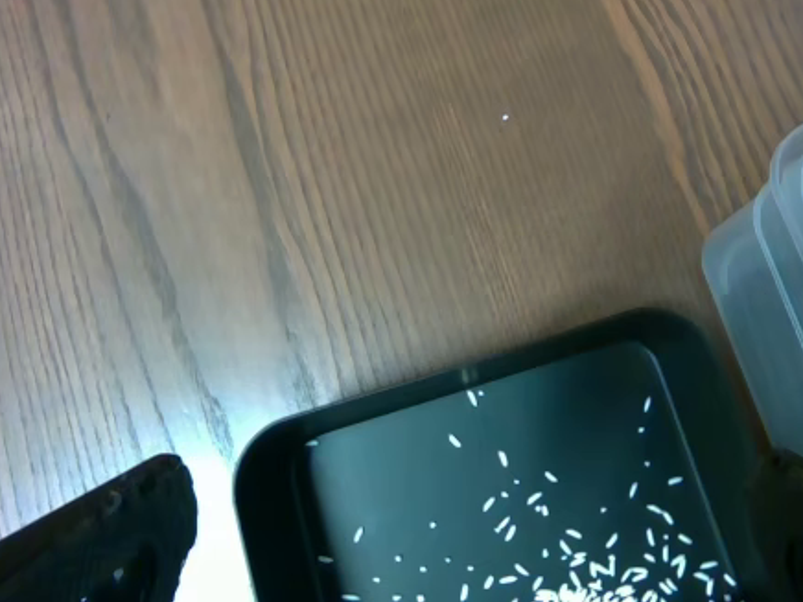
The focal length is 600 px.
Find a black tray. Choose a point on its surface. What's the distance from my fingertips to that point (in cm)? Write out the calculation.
Where the fingertips would meet: pixel (460, 486), depth ≈ 9.5 cm
Black tray: pixel (358, 466), depth ≈ 25.7 cm
Ahead = object depth - fingertip depth = 25.7 - 9.5 = 16.2 cm
Right of the fingertips ≈ -4.6 cm
Down from the fingertips ≈ 4.9 cm
Distance = √(ahead² + right² + down²) = √(16.2² + (-4.6)² + 4.9²) = 17.5 cm
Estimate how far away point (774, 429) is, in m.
0.253
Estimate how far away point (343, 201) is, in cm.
28.1
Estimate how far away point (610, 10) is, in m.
0.299
